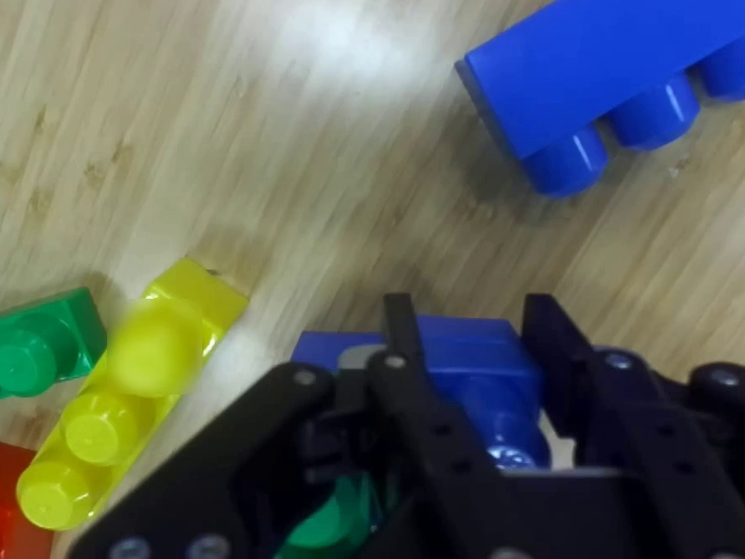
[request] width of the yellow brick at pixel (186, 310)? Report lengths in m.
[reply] ~0.028 metres
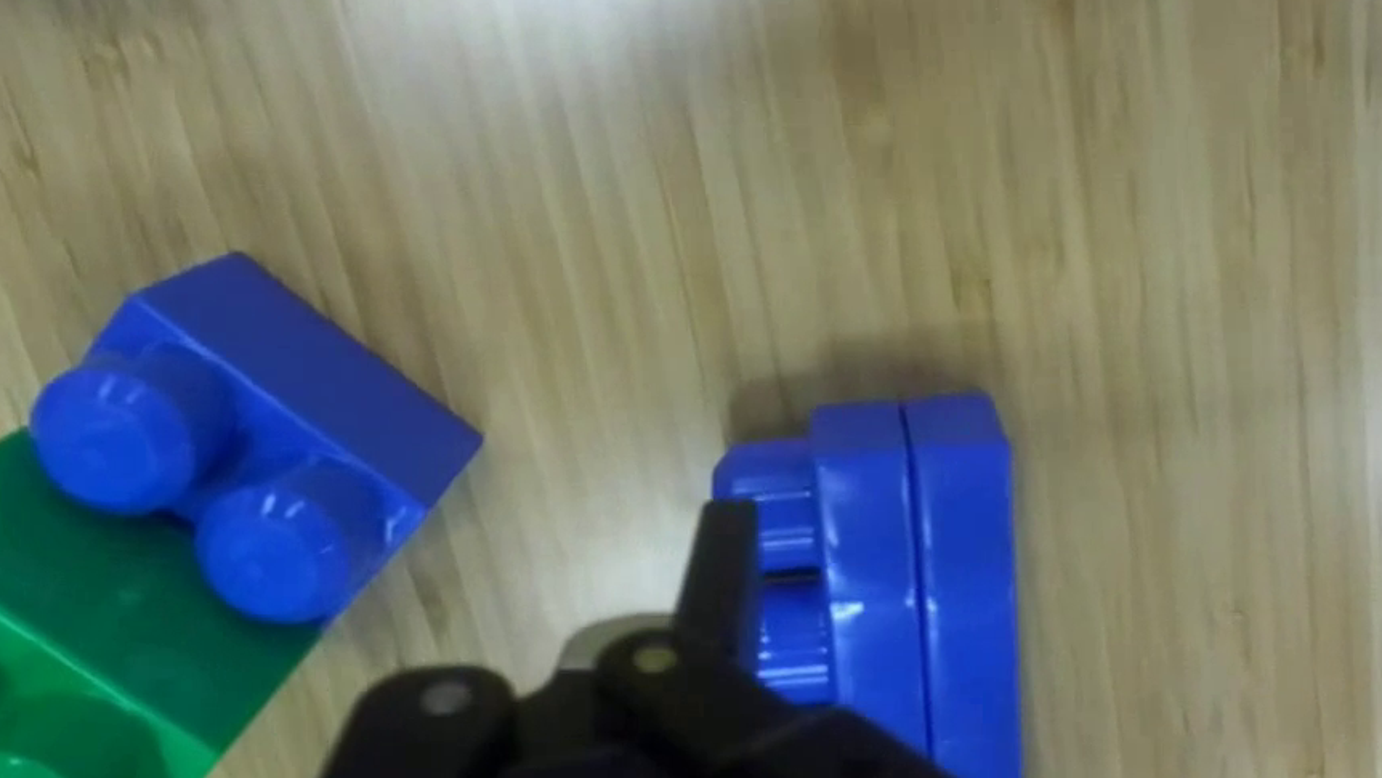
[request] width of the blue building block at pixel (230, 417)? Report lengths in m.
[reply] ~0.062 metres
